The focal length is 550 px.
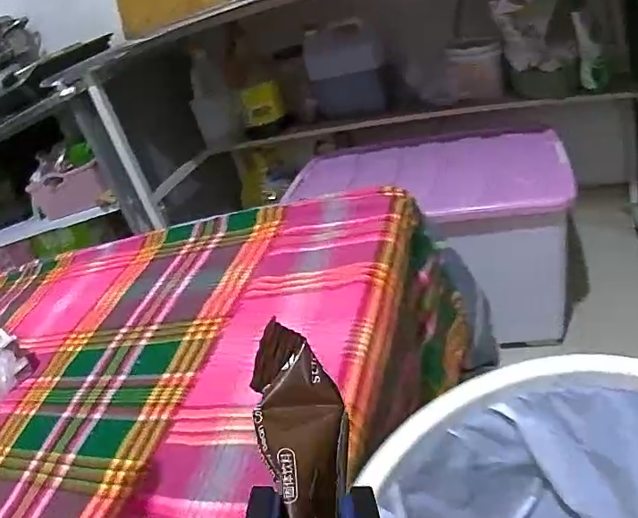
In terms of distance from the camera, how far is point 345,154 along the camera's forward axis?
122.0 centimetres

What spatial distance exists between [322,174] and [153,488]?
0.93 meters

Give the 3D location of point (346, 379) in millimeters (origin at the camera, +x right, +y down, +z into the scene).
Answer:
(15, 66, 301)

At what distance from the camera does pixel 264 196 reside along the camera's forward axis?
137.0 cm

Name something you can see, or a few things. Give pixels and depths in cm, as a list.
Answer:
- brown snack wrapper [306, 439]: 12.8 cm
- pink-lidded storage box [453, 189]: 91.6 cm

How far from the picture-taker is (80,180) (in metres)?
1.10

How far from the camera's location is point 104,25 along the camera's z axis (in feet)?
4.54

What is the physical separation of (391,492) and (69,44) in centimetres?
161.9

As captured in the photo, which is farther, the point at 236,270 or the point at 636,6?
the point at 636,6

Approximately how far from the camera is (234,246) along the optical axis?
0.50 metres

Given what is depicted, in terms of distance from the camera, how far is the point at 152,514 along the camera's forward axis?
250 millimetres

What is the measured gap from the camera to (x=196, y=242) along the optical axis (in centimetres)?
54.0

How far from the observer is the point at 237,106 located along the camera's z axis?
1269 mm

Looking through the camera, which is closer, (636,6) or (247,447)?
(247,447)

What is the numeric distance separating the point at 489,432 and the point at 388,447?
0.07m

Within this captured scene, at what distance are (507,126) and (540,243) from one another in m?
0.37

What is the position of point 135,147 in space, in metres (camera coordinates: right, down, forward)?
(-0.378, -0.244, 1.098)

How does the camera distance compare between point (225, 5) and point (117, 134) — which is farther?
point (117, 134)
